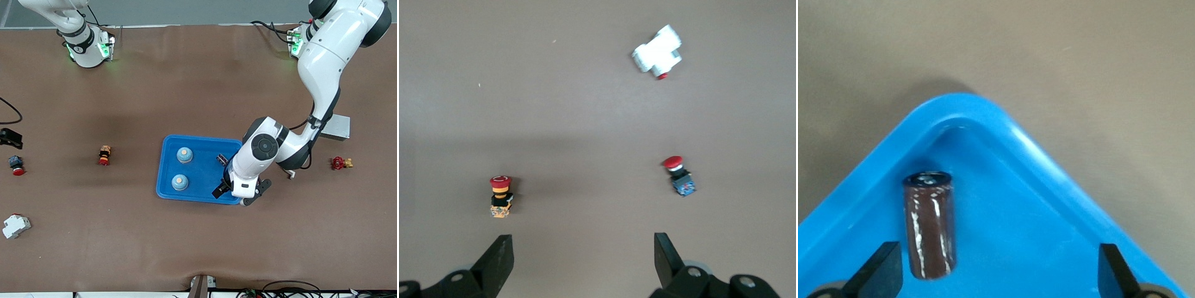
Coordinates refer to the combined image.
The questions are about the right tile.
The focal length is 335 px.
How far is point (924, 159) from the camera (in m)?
0.217
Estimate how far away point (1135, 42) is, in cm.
23.5
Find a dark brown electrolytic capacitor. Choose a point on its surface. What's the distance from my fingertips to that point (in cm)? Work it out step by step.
Where the fingertips would meet: pixel (1000, 261), depth: about 16.4 cm
Dark brown electrolytic capacitor: pixel (930, 225), depth: about 19.2 cm
Ahead = object depth - fingertip depth = 19.2 - 16.4 = 2.8 cm
Right of the fingertips: about -4.2 cm
Down from the fingertips: about -1.1 cm
Straight-line distance = sqrt(ahead^2 + right^2 + down^2) = sqrt(2.8^2 + (-4.2)^2 + (-1.1)^2) = 5.2 cm
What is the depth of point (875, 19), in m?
0.197
